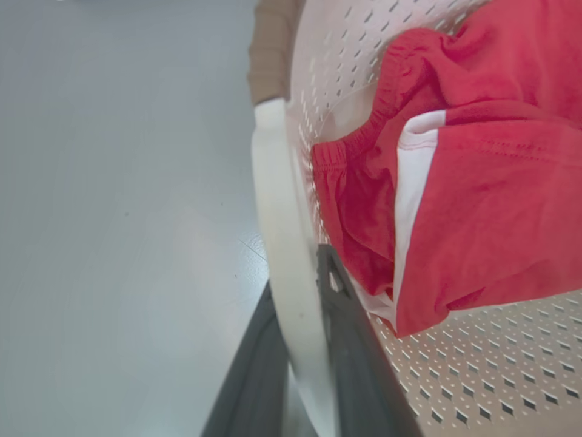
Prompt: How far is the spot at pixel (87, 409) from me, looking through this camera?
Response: 34.6cm

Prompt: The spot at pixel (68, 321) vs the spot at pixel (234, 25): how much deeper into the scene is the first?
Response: 5.5cm

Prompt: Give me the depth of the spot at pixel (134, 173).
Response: 32.7cm

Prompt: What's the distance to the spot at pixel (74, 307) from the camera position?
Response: 35.2cm

